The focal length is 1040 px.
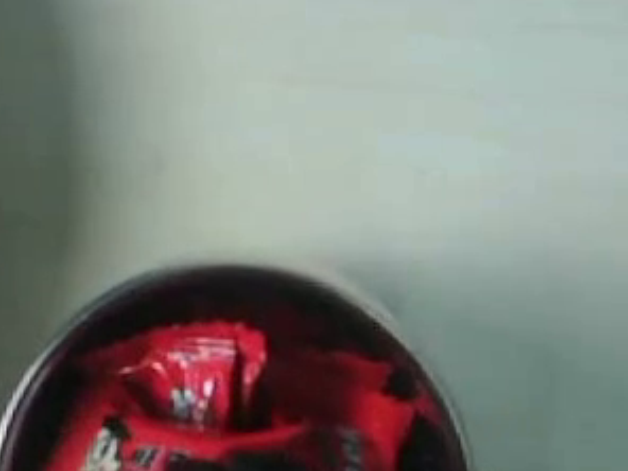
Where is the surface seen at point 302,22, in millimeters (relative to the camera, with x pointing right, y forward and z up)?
(-3, 222, 45)

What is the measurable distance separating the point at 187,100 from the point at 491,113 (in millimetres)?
63

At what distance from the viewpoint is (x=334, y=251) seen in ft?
0.718

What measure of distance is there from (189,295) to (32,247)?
0.085 meters

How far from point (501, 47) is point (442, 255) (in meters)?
0.045

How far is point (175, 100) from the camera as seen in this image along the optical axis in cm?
22.0

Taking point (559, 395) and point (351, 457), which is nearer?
point (351, 457)

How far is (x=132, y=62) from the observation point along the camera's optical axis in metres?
0.220

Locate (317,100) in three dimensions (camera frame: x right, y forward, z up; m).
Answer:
(0.001, 0.221, 0.028)

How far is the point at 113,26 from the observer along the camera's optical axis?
0.220m

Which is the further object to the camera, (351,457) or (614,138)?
(614,138)

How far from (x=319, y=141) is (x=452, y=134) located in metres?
0.028

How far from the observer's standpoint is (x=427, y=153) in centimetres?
22.1

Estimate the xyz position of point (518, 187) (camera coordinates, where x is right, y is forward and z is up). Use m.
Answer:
(0.042, 0.221, 0.010)

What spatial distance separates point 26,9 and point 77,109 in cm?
2.4

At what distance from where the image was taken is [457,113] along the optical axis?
0.727ft

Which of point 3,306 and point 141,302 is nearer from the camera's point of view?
point 141,302

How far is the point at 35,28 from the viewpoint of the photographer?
219 millimetres

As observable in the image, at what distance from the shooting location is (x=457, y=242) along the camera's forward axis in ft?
0.722

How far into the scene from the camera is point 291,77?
0.221m

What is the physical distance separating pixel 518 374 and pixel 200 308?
9.6 cm
